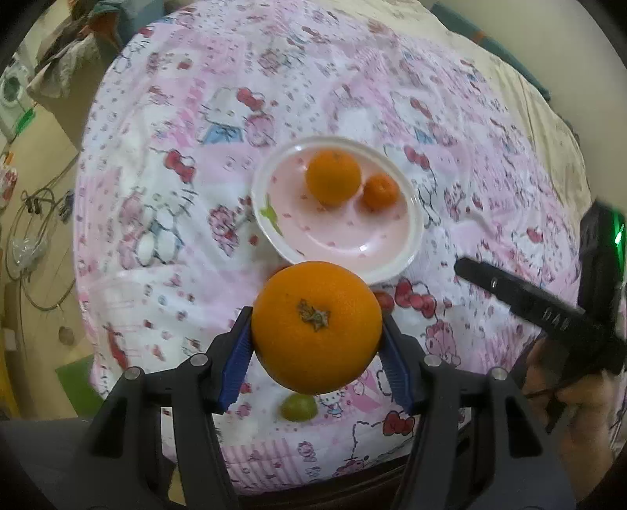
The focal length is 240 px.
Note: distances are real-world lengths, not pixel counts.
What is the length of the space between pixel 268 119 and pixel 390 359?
316 millimetres

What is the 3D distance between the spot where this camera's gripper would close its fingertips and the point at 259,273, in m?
0.115

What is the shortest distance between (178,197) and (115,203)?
9.2 cm

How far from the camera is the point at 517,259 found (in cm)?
30.3

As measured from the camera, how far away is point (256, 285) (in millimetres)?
227

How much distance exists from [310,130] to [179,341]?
11.70 inches

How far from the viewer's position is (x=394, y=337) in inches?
3.50

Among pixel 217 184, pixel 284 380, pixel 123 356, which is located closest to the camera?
pixel 284 380

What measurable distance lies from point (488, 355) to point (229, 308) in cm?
32.1

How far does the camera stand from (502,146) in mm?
414

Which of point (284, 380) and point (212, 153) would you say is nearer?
point (284, 380)

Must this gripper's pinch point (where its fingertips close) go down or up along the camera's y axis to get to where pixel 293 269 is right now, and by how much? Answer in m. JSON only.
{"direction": "up", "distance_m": 0.027}

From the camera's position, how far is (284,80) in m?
0.319

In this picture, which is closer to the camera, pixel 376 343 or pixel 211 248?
pixel 376 343

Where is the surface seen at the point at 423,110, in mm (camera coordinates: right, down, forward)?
(211, -274, 376)

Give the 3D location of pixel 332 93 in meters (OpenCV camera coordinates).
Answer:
(0.028, -0.260, 0.337)

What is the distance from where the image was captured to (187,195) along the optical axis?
0.221 metres

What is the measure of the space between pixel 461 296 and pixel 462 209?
6.01 inches

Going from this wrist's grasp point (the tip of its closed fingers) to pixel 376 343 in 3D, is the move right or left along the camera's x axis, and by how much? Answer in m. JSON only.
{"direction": "right", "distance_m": 0.025}

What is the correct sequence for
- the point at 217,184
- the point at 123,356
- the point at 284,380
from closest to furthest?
the point at 284,380 → the point at 123,356 → the point at 217,184

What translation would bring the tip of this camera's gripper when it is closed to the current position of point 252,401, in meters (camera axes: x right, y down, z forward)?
(-0.056, 0.099, 0.049)

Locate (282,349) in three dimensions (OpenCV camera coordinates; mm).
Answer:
(-12, 37, 86)

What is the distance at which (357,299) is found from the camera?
0.094 metres

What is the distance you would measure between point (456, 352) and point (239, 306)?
24.3cm

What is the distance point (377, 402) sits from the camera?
0.196 m

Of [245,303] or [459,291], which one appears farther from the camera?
[459,291]

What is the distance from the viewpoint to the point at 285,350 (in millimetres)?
85
